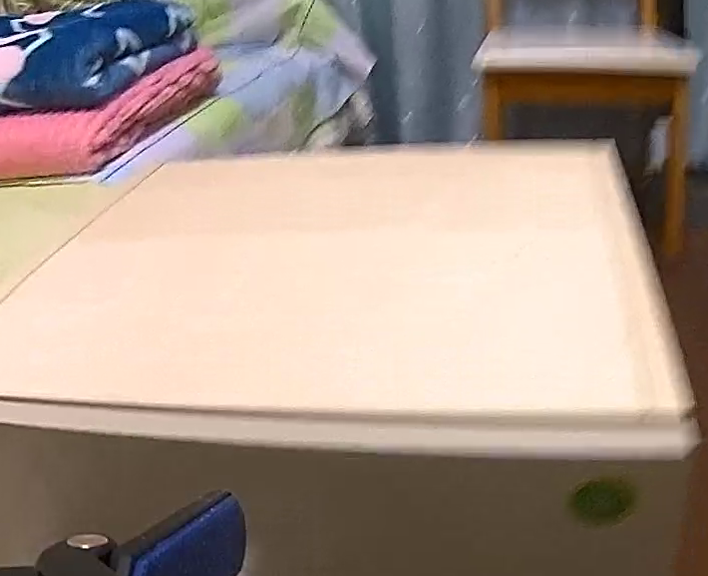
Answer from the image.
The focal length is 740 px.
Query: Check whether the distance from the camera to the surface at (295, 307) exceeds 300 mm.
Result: yes
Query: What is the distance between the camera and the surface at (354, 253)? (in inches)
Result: about 16.8 in
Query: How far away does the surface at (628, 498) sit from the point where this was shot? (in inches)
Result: about 11.0 in
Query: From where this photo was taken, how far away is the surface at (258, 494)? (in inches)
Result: about 12.4 in
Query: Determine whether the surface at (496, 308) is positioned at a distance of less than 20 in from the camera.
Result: yes
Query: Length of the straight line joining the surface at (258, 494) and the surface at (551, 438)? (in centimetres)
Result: about 12.9 cm
